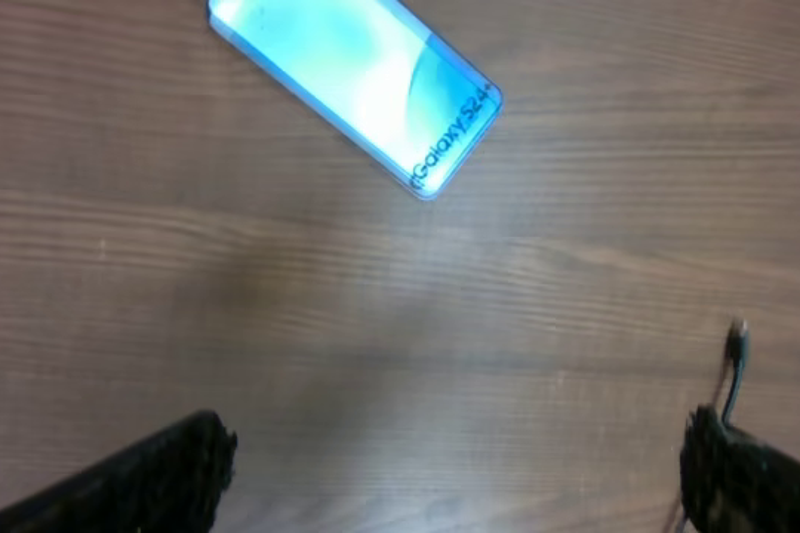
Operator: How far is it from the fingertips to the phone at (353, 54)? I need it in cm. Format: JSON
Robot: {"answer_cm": 23.6}
